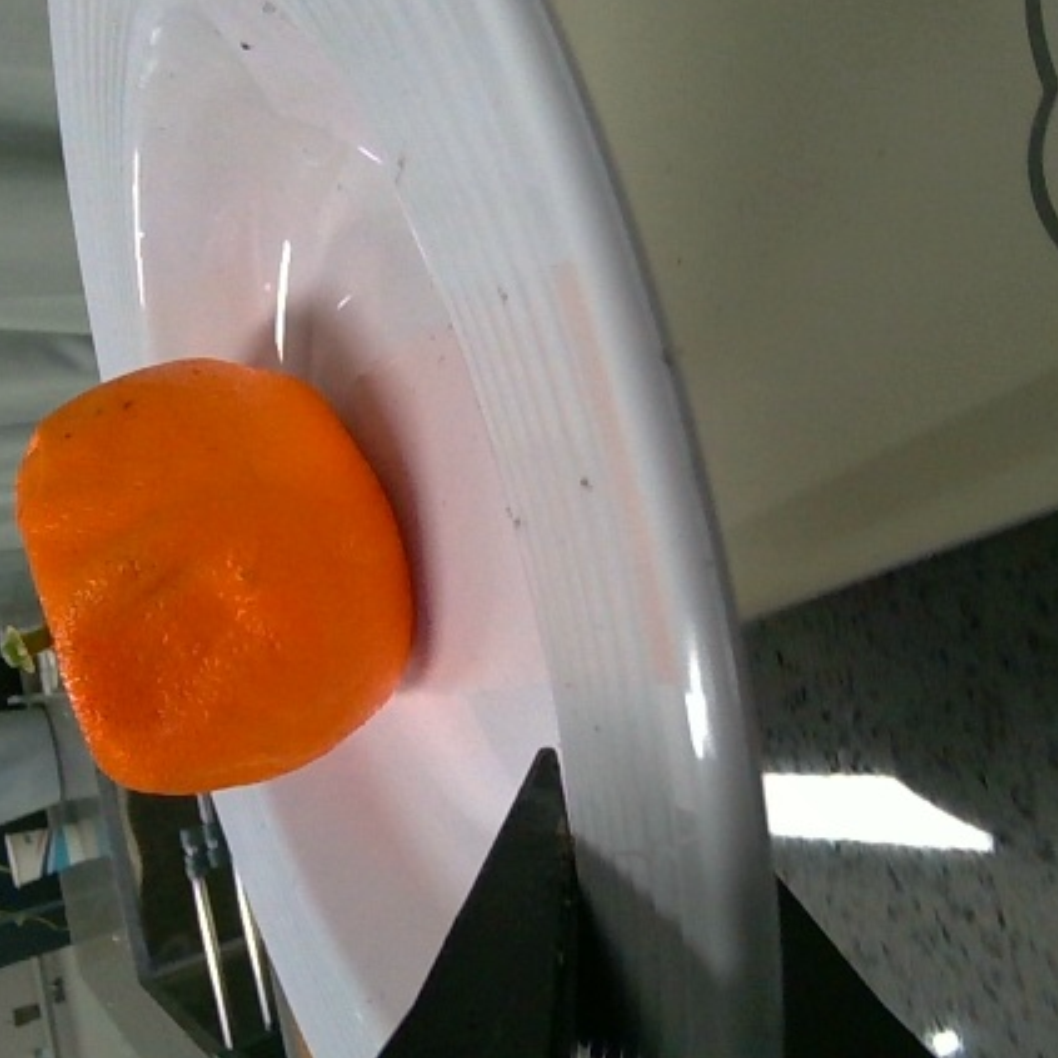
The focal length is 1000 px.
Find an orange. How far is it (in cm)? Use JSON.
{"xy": [211, 579], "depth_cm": 13.8}
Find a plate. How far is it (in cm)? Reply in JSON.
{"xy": [664, 591], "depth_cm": 5.8}
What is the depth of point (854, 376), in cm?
16.9
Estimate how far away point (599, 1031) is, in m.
0.076
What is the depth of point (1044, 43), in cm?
13.3
